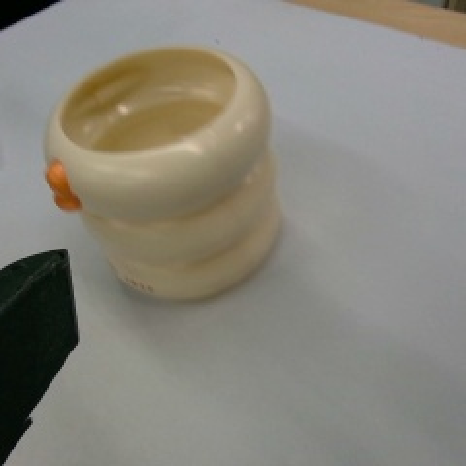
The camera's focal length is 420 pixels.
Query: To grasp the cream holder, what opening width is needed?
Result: It measures about 3.9in.
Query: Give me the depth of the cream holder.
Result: 6.2in from the camera.
